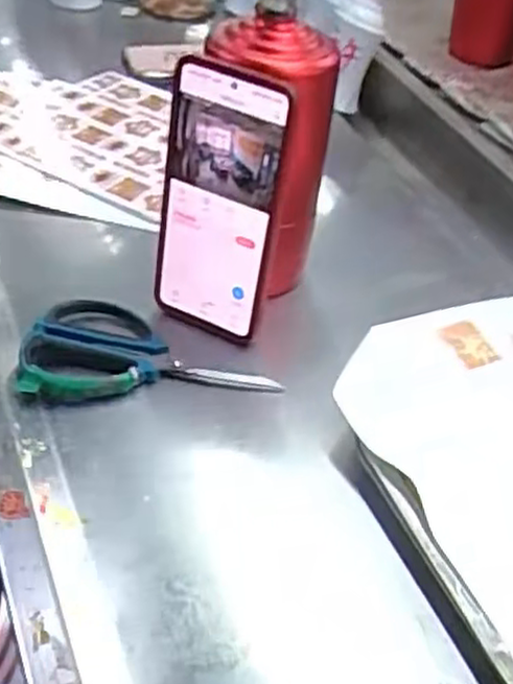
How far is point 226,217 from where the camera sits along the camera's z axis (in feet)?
1.656

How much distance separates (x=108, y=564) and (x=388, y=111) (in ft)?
2.158

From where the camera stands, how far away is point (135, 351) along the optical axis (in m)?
0.511

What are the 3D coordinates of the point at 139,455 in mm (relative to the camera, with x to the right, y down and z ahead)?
(-70, 69, 456)

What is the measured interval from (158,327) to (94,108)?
32.8 centimetres

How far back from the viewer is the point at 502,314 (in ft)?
1.729

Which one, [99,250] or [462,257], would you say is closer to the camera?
[99,250]

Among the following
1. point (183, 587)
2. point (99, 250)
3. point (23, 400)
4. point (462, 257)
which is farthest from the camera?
point (462, 257)

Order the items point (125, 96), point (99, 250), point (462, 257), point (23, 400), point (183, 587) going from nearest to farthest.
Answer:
point (183, 587)
point (23, 400)
point (99, 250)
point (462, 257)
point (125, 96)

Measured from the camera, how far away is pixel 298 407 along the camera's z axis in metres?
0.476

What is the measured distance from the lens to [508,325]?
52.2 centimetres

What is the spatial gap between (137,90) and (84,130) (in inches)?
3.99

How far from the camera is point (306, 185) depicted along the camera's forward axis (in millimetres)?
544

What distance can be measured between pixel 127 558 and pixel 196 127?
0.264 m

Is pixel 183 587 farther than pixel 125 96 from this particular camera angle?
No

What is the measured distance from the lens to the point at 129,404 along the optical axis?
0.488 metres

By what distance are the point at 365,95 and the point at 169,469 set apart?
0.577 m

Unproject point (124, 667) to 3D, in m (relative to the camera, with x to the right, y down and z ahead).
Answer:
(-0.065, 0.159, 0.358)

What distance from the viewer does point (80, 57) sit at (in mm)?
1114

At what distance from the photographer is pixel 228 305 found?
1.737 feet

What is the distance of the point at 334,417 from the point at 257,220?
0.135m

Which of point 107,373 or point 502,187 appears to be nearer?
point 107,373

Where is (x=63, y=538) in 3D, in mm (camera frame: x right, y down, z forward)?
(-104, 106, 404)
